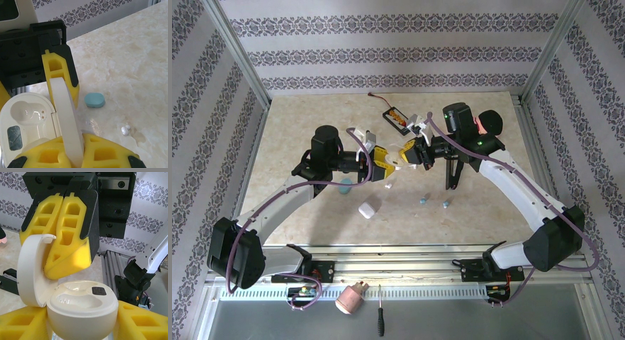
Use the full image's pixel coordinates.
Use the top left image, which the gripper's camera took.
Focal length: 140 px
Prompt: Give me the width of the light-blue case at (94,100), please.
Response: ~6.0 centimeters

